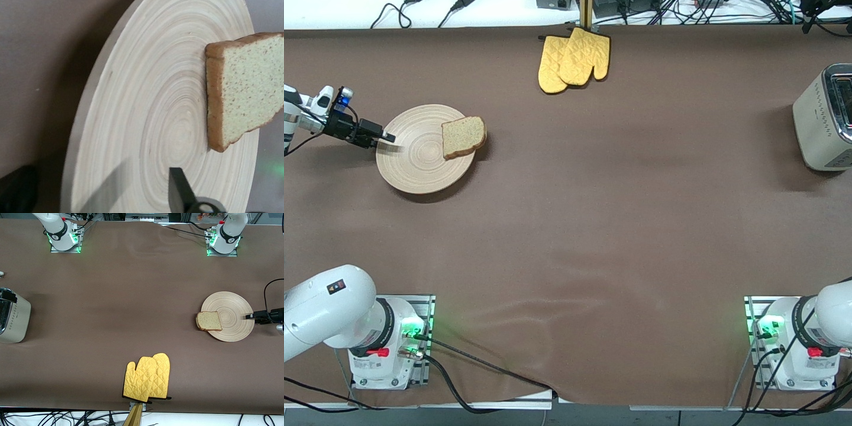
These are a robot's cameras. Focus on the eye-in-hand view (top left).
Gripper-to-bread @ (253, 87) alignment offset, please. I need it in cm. 15.5 to the right, then 4.0 up
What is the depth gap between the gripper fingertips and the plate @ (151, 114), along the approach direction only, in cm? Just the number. 4.2
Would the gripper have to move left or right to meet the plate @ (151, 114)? right
